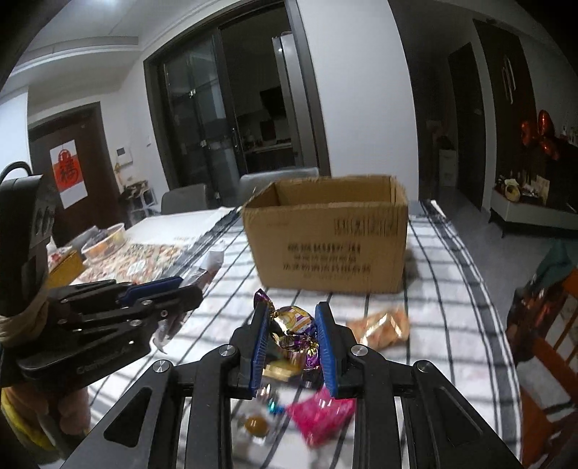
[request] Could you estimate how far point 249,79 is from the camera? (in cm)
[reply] Roughly 293.4cm.
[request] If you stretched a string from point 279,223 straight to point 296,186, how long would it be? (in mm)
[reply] It comes to 143mm.
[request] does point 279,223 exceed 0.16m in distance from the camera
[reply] yep
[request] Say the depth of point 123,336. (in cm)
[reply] It's roughly 7.7cm from the lens.
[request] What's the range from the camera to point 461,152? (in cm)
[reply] The depth is 229.1cm.
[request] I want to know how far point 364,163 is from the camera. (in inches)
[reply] Close to 51.4in.
